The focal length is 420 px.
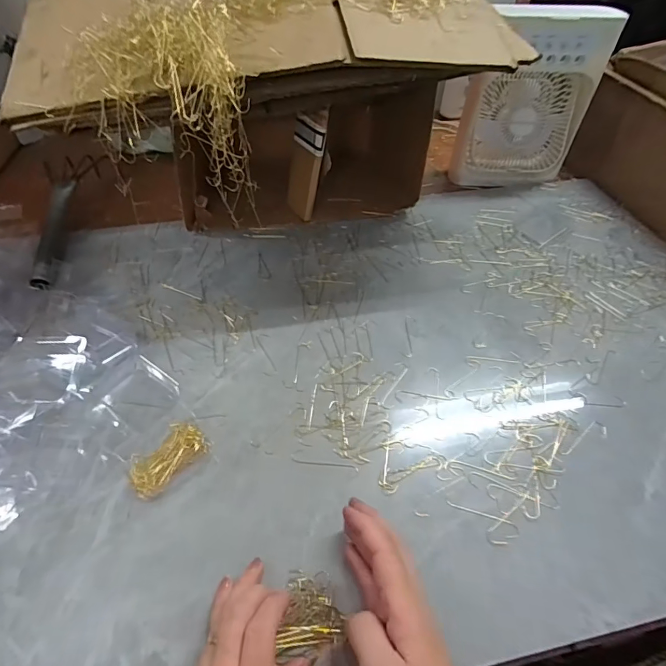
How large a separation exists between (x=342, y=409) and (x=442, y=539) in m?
0.149

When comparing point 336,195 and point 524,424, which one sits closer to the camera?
point 524,424

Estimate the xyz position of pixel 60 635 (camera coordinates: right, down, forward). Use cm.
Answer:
(-20.1, 22.3, 30.5)

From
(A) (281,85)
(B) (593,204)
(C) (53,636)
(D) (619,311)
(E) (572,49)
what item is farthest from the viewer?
(B) (593,204)

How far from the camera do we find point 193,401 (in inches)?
17.11

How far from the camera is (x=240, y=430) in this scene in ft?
1.346

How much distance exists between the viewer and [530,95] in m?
0.713

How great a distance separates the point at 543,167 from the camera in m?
0.752

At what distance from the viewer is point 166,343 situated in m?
0.487

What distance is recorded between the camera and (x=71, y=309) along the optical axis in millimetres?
508

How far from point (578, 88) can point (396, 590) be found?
78.2 centimetres

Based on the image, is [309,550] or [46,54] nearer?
[309,550]

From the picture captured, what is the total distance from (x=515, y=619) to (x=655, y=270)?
0.526 metres

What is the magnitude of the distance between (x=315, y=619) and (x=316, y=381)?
0.706ft

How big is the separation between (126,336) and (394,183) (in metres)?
0.442

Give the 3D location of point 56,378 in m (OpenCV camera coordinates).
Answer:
(-0.291, 0.047, 0.433)

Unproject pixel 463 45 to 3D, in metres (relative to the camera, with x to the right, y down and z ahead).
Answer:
(0.132, -0.292, 0.423)

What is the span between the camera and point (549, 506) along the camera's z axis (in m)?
0.375

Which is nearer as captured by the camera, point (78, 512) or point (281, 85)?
point (78, 512)

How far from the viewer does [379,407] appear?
0.434 m

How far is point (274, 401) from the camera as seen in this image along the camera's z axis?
43.7cm

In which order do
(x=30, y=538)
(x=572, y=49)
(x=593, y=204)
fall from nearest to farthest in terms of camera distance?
1. (x=30, y=538)
2. (x=572, y=49)
3. (x=593, y=204)

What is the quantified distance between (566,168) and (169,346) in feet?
2.635
